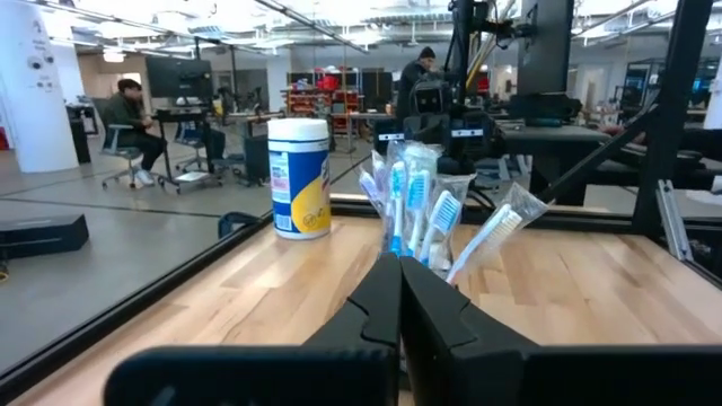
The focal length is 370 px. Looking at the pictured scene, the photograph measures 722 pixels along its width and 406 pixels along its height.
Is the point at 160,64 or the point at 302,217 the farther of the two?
the point at 160,64

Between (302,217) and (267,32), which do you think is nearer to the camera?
(302,217)

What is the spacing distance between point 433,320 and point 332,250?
0.500 meters

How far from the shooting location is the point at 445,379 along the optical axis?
6.3cm

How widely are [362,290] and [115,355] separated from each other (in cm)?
39.5

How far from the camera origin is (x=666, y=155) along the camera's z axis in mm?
584

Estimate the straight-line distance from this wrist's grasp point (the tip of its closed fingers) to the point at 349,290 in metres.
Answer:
0.360

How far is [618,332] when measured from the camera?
1.196ft

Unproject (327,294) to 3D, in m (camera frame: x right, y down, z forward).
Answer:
(-0.045, 0.108, 0.449)

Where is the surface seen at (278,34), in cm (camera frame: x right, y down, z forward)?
(-113.7, -227.1, 478.8)

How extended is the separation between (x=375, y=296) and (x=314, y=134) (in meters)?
0.526

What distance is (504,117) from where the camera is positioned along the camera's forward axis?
3.510 feet

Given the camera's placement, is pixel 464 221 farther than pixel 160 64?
No

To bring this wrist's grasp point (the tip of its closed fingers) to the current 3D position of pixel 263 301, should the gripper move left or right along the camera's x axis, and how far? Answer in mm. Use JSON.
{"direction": "left", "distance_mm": 132}

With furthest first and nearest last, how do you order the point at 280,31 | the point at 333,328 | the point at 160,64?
the point at 280,31
the point at 160,64
the point at 333,328

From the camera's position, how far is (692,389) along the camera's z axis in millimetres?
36

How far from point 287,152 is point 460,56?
0.313 metres

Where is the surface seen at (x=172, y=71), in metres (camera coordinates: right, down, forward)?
(-2.042, -1.435, 3.847)

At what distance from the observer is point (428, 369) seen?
0.241 ft

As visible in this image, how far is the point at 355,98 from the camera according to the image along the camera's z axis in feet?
15.092

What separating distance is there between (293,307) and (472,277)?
22.8 cm

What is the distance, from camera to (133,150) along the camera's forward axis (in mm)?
3826

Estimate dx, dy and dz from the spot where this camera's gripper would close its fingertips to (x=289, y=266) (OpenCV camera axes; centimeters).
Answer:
(-11.7, 6.6, 41.1)

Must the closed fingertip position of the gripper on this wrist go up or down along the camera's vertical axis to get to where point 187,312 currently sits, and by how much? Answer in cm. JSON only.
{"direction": "down", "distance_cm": 10.5}

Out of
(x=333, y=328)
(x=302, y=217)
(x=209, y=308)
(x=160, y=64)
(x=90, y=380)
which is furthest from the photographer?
(x=160, y=64)

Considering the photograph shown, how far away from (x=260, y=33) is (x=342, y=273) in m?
5.094

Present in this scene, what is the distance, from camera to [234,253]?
22.25 inches
